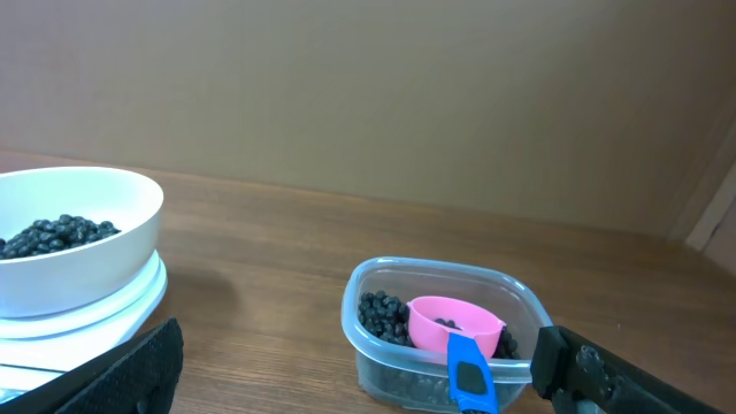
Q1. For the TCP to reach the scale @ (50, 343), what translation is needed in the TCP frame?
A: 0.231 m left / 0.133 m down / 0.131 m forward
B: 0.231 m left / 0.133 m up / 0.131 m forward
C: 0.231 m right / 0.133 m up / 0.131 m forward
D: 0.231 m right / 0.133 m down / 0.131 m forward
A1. A: 0.231 m left / 0.133 m down / 0.131 m forward

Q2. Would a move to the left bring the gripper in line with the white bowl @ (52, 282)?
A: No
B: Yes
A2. B: Yes

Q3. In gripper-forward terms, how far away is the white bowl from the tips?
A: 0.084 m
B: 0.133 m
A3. B: 0.133 m

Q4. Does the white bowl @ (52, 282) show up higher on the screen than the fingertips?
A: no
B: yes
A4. B: yes

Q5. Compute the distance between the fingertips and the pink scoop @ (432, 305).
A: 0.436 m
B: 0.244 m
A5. B: 0.244 m

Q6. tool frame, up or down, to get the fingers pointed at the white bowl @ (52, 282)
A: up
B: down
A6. B: down

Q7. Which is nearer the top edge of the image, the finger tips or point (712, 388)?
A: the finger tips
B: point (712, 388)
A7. A: the finger tips

